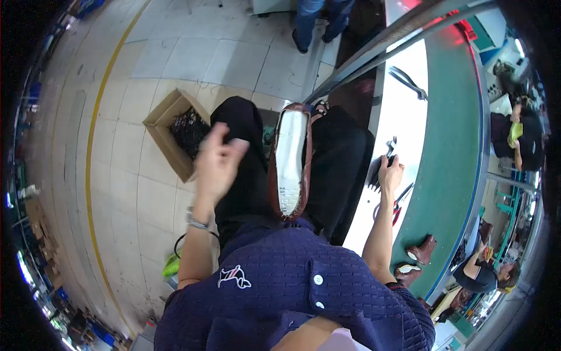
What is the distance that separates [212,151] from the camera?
0.292 meters

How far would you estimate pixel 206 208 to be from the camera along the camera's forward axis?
0.290 m

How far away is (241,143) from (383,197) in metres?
0.368

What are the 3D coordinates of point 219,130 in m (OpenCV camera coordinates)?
(-0.116, -0.090, 0.311)

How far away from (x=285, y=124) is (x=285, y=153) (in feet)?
0.180

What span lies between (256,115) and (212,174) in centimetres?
24.9

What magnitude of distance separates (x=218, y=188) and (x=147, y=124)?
79.9 cm

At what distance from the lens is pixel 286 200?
0.354 meters

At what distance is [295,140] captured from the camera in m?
0.333

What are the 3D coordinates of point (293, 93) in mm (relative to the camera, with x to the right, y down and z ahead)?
(85, -603, 1166)

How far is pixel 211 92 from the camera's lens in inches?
42.43

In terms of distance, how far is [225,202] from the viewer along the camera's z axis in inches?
19.37

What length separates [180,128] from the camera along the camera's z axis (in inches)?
40.93

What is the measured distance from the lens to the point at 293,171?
1.111 feet

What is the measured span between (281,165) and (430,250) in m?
0.801

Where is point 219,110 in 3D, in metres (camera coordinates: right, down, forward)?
(-0.165, -0.181, 0.429)

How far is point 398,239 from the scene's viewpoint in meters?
0.575

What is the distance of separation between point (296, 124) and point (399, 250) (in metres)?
0.658
